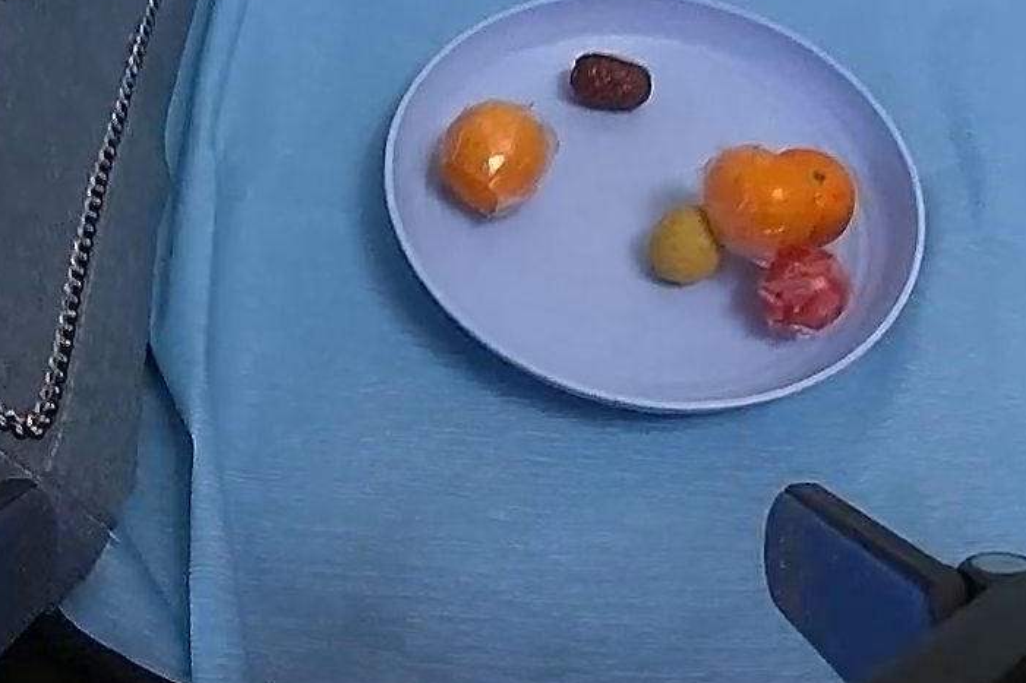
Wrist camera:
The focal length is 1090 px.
the orange fruit at (495, 152) physical width (centimetres): 4.1
viewer distance to the orange fruit at (495, 152) (centimetres): 38.4
estimated 3D distance, the dark red fruit at (600, 79) to the small yellow fruit at (682, 250) (centimetres): 8.9
